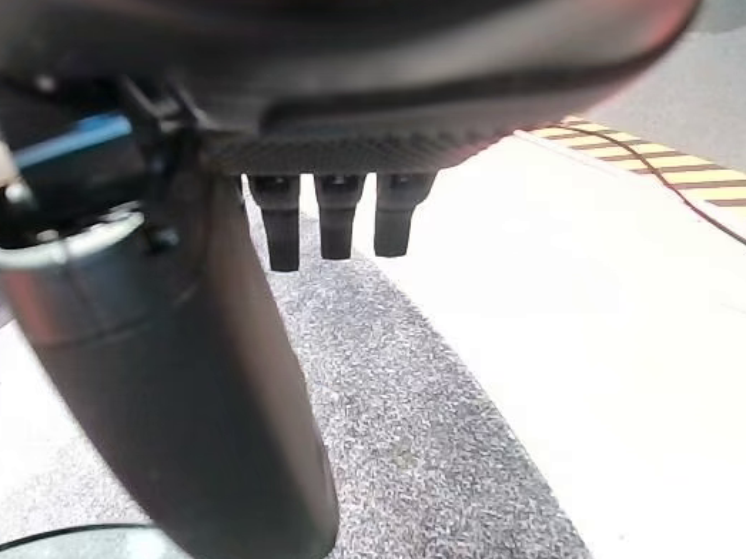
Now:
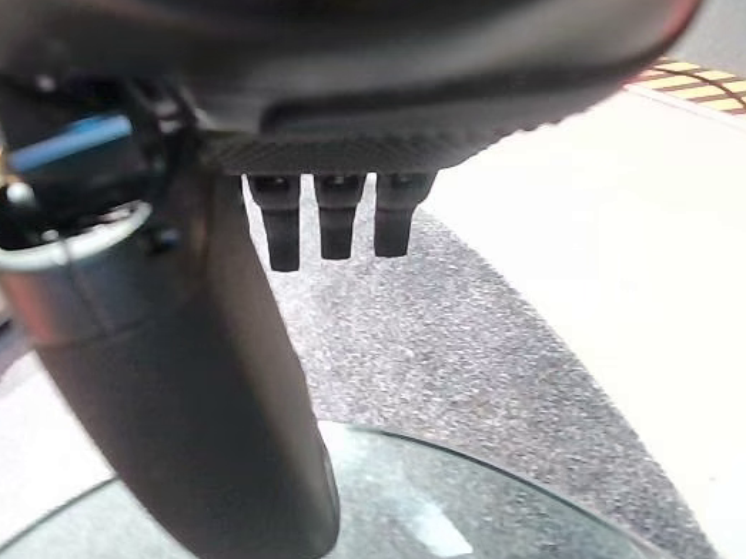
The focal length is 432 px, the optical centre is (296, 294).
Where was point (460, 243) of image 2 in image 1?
[388, 283]
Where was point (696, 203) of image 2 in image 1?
[605, 256]
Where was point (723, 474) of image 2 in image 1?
[631, 532]
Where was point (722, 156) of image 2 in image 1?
[628, 213]
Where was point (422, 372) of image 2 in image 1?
[346, 417]
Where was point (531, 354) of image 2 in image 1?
[451, 400]
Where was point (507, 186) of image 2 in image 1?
[435, 229]
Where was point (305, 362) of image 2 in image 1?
hidden
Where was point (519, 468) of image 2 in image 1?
[436, 524]
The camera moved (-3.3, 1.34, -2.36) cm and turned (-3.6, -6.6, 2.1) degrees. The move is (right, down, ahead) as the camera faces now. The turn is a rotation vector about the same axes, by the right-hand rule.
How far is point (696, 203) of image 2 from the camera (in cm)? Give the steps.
Match in image 1: (605, 256)
Lens distortion: small
Corrected for the turn = (605, 256) rotated by (3.6, 6.6, -2.1) degrees = (688, 210)
Disparity in x = 688 - 696 = -8 px, too small to triangulate
Estimated depth: about 50.2 cm
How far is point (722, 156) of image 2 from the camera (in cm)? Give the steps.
Match in image 1: (628, 213)
Lens distortion: small
Corrected for the turn = (628, 213) rotated by (3.6, 6.6, -2.1) degrees = (717, 160)
Disparity in x = 717 - 722 = -5 px, too small to triangulate
Estimated depth: about 52.3 cm
